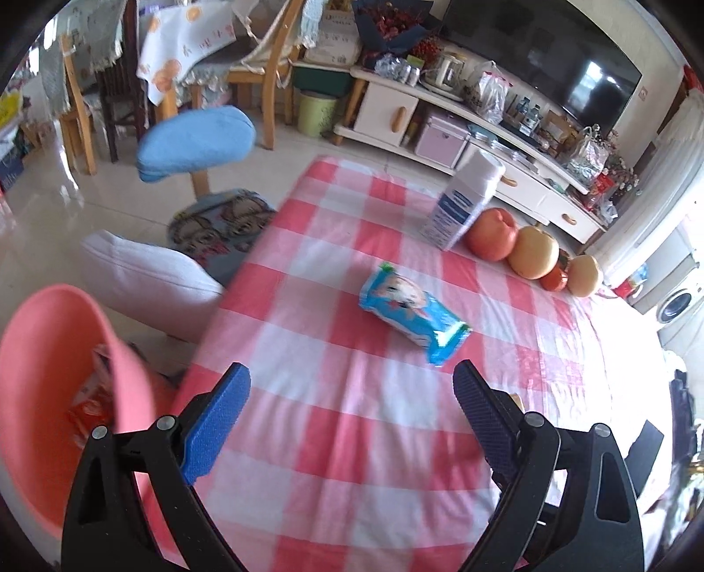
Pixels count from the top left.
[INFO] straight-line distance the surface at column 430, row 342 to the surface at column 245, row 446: 172 mm
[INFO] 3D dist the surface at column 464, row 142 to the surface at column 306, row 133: 835 mm
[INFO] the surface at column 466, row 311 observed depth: 292 mm
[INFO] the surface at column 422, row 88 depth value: 982 mm
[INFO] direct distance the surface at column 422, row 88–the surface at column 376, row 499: 1417 mm
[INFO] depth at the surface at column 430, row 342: 222 mm
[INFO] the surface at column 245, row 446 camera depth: 166 mm
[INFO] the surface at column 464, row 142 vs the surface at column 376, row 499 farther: the surface at column 464, row 142
